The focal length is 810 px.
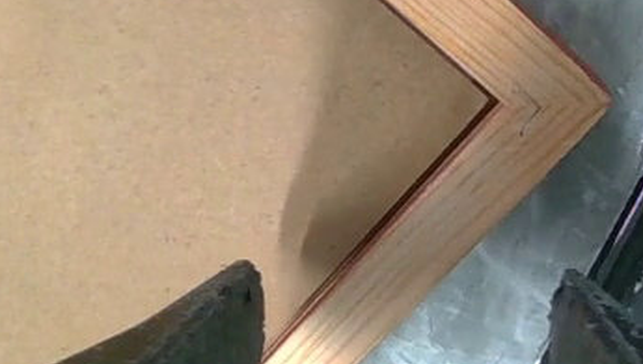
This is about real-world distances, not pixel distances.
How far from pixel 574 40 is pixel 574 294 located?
0.173 ft

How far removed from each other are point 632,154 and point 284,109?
6.9 centimetres

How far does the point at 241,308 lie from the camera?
131 millimetres

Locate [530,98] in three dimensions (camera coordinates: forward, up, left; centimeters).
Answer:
(13.6, 1.5, -3.6)

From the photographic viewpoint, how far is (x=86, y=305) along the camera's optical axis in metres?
0.182

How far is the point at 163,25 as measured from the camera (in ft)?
0.514

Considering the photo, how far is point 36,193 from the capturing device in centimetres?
17.5

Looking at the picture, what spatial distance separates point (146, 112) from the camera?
16.3cm

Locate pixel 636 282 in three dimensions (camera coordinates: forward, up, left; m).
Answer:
(0.161, -0.021, -0.066)

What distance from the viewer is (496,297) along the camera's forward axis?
0.558 feet

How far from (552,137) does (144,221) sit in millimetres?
85

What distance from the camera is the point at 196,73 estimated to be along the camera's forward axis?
0.158 meters

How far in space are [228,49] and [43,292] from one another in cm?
7.0

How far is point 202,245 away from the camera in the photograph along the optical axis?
170mm

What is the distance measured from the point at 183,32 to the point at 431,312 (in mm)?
77

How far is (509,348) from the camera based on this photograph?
0.567 feet

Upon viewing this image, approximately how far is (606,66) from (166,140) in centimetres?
8.7

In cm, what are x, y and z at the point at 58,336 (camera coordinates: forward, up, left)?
(18.6, -3.4, 5.7)
